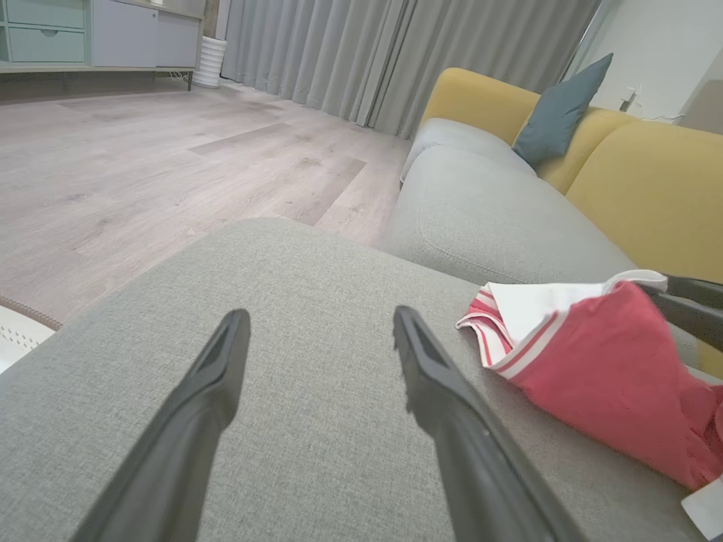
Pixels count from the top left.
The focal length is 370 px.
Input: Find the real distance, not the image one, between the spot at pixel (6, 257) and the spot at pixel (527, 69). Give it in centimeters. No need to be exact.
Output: 375 centimeters
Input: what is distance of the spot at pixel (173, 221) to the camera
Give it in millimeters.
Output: 1081 millimeters
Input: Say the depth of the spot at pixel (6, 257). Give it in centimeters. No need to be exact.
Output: 74 centimeters
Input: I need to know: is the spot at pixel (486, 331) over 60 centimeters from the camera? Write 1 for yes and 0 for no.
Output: 0
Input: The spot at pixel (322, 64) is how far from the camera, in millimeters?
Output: 3478 millimeters
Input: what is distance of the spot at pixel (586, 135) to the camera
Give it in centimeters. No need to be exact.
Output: 161 centimeters
